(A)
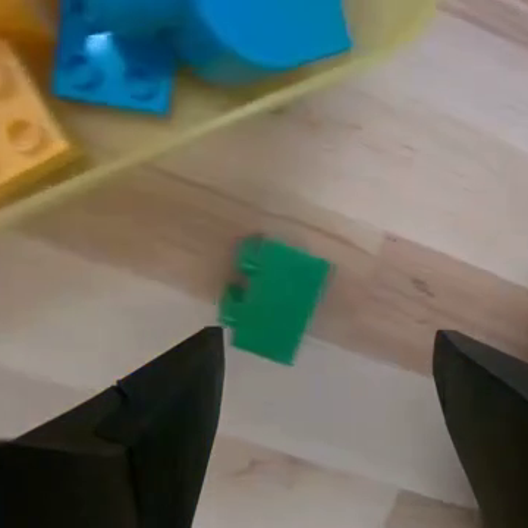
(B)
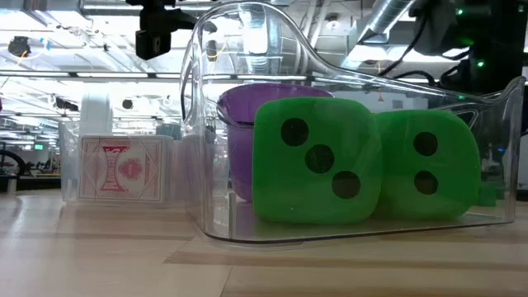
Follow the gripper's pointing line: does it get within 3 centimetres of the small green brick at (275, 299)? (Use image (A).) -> yes
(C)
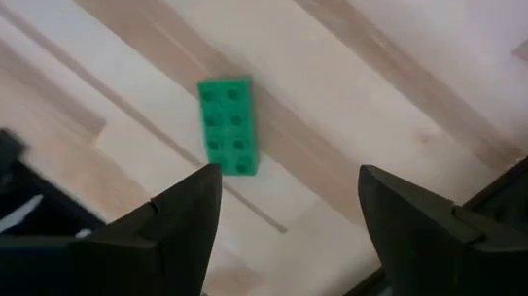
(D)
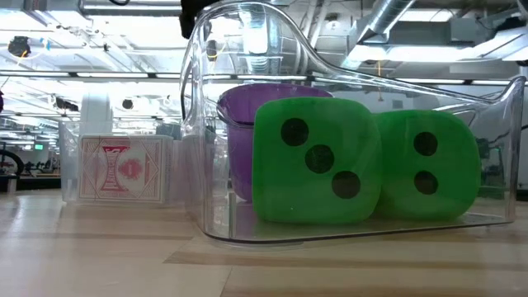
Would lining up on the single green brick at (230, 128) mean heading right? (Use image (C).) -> no
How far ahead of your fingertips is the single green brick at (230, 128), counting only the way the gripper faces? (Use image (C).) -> About 9.4 centimetres.
